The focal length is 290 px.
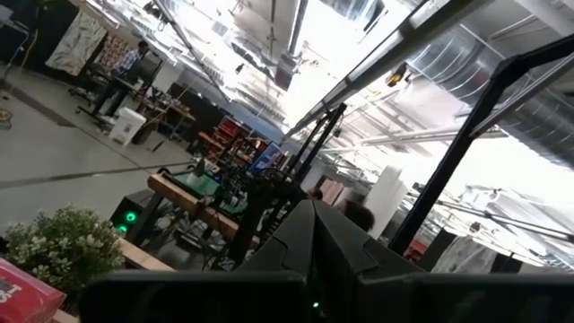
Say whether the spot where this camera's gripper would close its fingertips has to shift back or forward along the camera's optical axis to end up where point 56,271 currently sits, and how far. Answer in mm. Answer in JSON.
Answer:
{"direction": "forward", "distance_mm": 303}

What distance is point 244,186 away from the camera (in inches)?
81.43

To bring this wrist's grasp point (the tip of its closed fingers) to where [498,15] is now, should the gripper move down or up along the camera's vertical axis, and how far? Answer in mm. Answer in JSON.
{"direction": "up", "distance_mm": 1100}

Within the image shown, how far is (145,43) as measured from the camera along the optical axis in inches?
191.46

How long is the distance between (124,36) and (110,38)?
23.9 centimetres

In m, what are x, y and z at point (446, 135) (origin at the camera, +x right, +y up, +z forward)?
(2.052, 0.366, 3.769)

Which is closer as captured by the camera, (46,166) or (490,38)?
(490,38)

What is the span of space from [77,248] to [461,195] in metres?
5.367

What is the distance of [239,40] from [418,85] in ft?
9.750

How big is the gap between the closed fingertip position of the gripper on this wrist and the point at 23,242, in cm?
50.7

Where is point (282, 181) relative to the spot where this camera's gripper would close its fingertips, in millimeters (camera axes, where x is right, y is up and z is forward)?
(-25, -27, 644)

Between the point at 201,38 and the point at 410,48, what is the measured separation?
166.54 inches

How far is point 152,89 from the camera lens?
17.008 feet

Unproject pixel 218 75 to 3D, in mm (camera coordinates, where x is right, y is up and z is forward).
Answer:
(-1255, 1571, 5170)

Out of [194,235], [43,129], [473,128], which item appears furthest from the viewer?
[43,129]

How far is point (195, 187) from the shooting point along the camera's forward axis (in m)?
1.976

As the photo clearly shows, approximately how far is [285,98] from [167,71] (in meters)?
2.154

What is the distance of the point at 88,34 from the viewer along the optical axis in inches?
179.93

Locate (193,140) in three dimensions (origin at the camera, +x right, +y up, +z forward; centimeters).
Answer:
(-178.2, 44.0, 541.9)

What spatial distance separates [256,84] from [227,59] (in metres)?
0.661

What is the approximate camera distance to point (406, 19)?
1697 millimetres

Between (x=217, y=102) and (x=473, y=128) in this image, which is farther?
(x=217, y=102)

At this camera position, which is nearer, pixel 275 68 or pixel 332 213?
pixel 332 213

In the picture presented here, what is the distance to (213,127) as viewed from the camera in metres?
5.386

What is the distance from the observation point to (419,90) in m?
3.550

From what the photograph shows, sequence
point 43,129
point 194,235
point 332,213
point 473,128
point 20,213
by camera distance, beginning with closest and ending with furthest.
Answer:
point 332,213 → point 473,128 → point 20,213 → point 194,235 → point 43,129

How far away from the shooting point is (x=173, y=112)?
17.564ft
